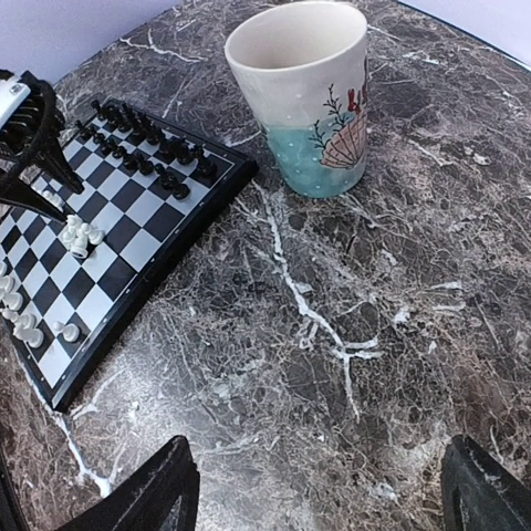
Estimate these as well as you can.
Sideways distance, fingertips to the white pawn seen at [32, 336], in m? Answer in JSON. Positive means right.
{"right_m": -0.25}
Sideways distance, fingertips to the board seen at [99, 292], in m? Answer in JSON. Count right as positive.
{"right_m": -0.19}
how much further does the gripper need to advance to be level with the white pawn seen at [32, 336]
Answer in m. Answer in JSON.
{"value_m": 0.15}
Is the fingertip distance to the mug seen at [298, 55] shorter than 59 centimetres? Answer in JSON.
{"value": true}
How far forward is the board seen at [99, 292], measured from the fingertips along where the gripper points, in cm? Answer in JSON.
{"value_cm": 19}
